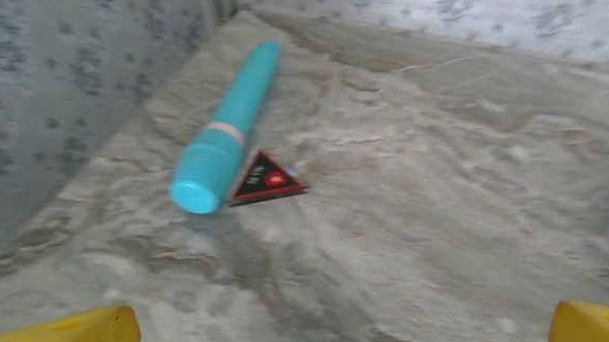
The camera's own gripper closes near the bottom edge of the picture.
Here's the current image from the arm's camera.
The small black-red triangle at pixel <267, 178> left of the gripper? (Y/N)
Y
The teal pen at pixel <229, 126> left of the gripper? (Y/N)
Y
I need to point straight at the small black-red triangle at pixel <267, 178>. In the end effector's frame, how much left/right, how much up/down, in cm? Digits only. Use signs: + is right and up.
[-6.2, -8.0]
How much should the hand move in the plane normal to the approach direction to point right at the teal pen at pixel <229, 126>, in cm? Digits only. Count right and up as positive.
[-9.4, -4.1]
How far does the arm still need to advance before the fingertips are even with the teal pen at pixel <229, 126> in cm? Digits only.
25.7
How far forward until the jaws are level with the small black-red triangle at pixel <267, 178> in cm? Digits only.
23.7
